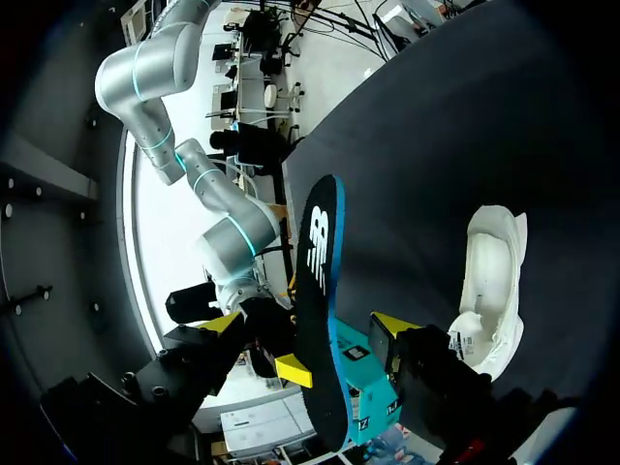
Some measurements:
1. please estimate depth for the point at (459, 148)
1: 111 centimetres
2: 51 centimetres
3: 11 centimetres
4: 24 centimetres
4
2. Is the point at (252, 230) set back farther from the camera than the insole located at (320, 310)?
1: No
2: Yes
2
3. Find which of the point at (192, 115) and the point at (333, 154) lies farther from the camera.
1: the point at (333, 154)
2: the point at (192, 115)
2
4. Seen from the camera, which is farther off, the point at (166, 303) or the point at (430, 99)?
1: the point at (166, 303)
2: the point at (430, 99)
1
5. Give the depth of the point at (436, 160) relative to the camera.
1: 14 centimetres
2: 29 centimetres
2
